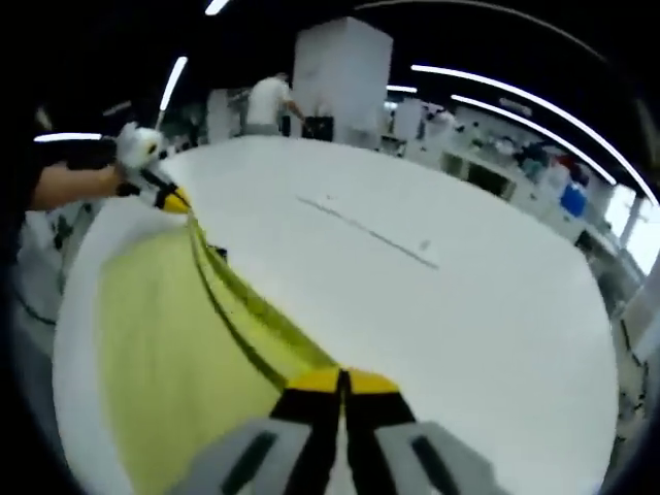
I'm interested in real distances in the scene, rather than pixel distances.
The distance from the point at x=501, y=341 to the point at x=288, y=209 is 37.2cm.
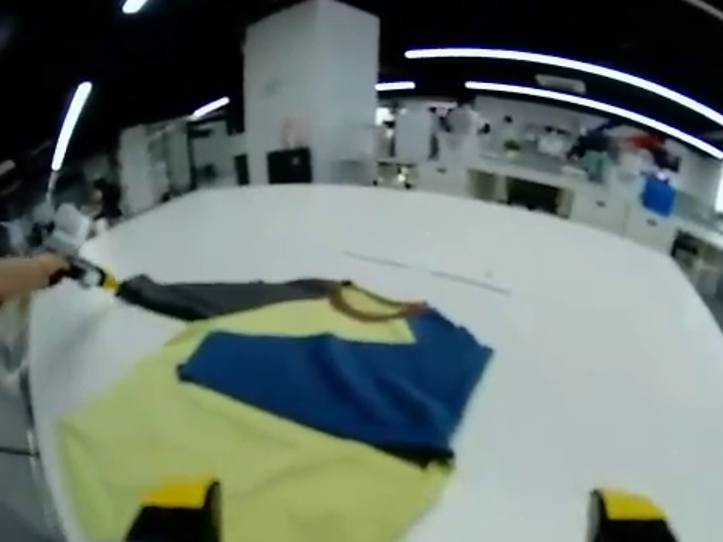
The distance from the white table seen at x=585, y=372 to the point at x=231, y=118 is 367.0cm.
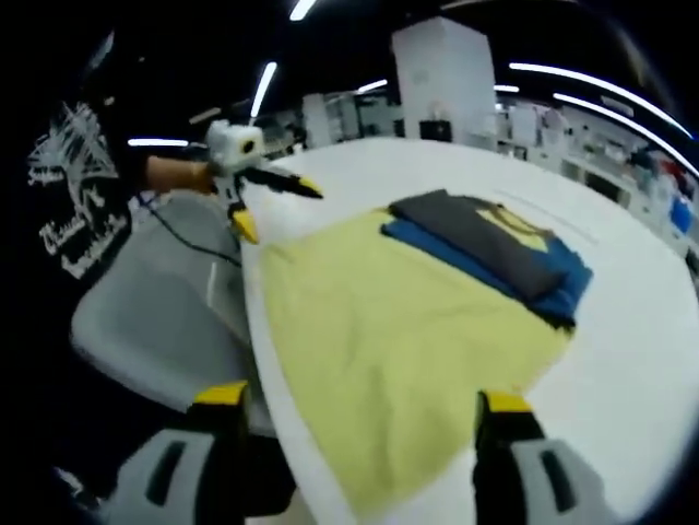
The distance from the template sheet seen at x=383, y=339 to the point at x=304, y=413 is 9.4cm.
